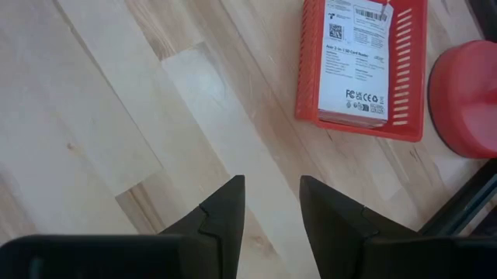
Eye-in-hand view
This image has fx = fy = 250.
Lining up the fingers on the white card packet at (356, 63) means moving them 8.8 centimeters right and 4.1 centimeters up.
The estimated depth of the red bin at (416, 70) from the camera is 23.2 centimeters.
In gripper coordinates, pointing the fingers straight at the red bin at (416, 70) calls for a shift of 14.4 centimeters right and 3.6 centimeters up.
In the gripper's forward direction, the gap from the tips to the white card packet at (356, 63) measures 14.7 centimeters.
